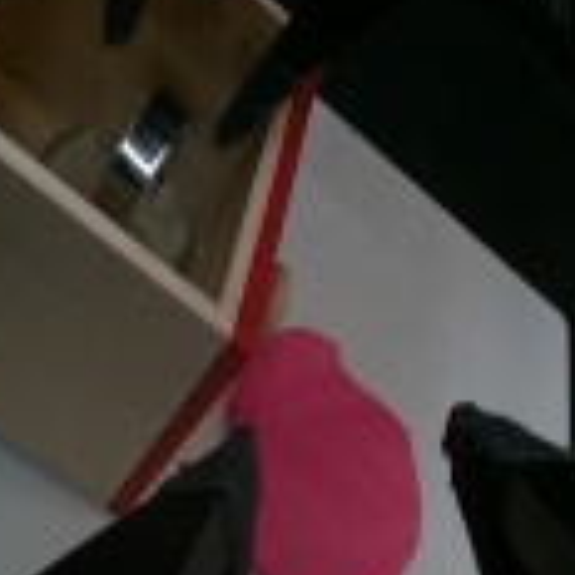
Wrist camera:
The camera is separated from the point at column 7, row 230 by 8 in.
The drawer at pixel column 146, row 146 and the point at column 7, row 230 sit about 2 in from each other.
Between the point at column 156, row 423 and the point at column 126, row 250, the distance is 2 in.
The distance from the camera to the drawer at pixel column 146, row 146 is 9 in.
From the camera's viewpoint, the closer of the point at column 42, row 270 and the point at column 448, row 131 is the point at column 42, row 270.
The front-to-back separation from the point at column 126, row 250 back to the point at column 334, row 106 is 10 in.
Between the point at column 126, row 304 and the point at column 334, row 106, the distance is 10 in.
